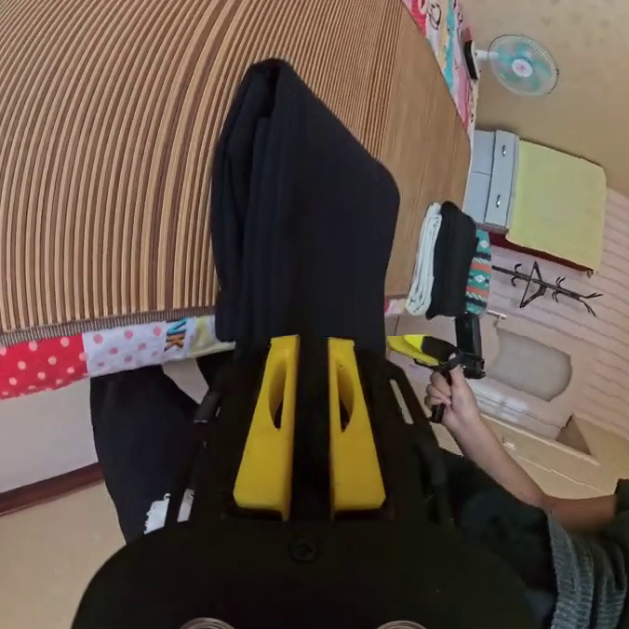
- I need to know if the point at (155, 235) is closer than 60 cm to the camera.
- Yes.
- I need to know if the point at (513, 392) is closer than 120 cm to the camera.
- No.
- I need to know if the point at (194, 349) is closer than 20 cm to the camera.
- No.
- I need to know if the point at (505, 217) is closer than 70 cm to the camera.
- No.
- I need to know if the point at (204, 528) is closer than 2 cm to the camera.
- No.
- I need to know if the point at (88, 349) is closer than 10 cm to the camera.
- No.
